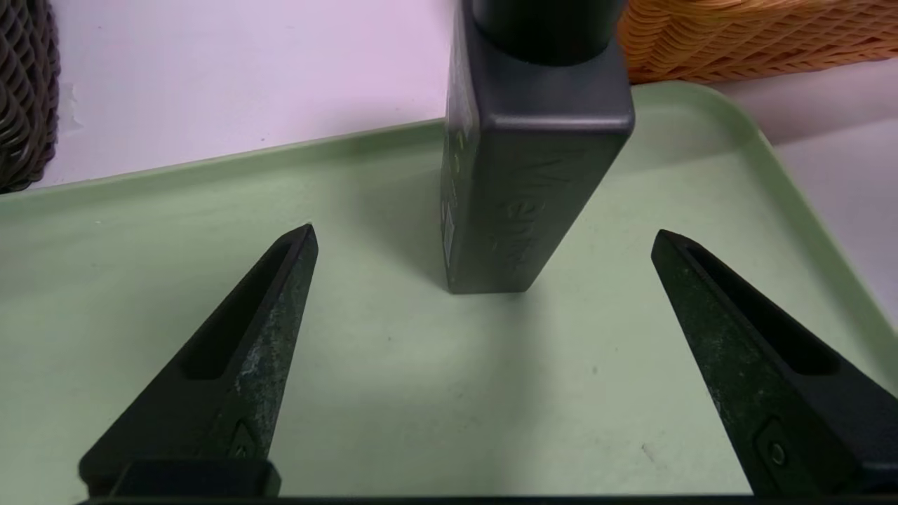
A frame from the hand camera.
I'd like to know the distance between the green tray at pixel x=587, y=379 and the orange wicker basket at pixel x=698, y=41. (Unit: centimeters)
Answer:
Estimated: 14.5 cm.
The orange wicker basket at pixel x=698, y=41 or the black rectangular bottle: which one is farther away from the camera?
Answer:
That would be the orange wicker basket.
